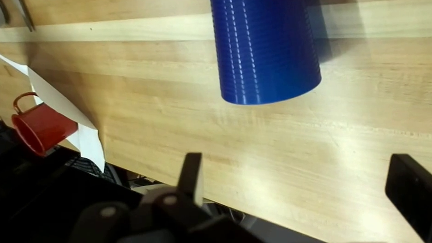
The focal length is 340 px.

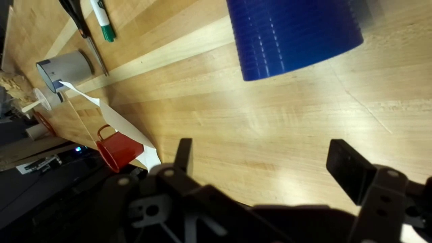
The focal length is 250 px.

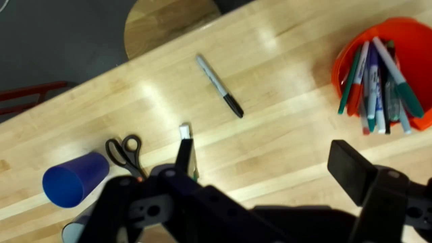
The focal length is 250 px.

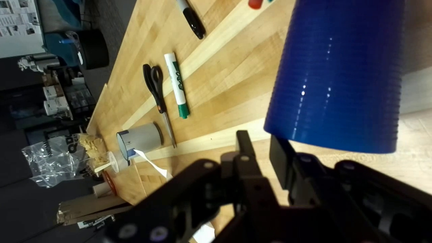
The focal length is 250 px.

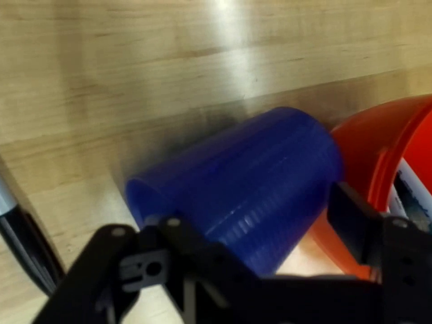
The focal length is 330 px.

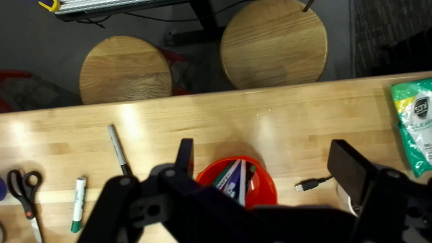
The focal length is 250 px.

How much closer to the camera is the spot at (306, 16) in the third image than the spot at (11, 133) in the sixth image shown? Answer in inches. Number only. 5.4
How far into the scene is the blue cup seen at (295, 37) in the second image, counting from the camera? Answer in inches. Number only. 5.4
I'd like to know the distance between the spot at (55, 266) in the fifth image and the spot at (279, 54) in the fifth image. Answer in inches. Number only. 7.4
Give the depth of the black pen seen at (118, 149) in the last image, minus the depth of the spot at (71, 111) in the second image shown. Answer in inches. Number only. -17.8
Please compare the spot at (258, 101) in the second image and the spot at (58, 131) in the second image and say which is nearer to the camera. spot at (258, 101) in the second image
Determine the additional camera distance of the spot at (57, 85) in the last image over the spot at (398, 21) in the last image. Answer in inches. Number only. 10.2
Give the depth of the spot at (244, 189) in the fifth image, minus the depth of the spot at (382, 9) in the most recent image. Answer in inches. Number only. -47.1
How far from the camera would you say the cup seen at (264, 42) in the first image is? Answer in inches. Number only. 9.0
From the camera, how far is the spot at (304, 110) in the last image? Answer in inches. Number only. 18.5
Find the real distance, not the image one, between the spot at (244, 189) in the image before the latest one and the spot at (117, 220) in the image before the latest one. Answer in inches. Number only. 3.1
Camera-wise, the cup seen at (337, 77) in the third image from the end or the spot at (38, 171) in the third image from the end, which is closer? cup seen at (337, 77) in the third image from the end
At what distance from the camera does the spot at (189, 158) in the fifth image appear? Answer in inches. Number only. 6.2
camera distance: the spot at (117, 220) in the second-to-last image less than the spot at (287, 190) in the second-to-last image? Nope
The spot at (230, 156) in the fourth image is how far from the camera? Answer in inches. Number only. 5.5
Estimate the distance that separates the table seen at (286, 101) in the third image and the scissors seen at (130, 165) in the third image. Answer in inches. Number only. 12.8
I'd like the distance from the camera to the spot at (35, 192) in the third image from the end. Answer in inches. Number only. 165.2
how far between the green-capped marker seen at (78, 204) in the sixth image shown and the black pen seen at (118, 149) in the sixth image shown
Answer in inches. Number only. 5.7
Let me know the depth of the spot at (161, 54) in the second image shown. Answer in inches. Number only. 14.4
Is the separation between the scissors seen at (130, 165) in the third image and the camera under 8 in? Nope
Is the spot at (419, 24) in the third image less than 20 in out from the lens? Yep
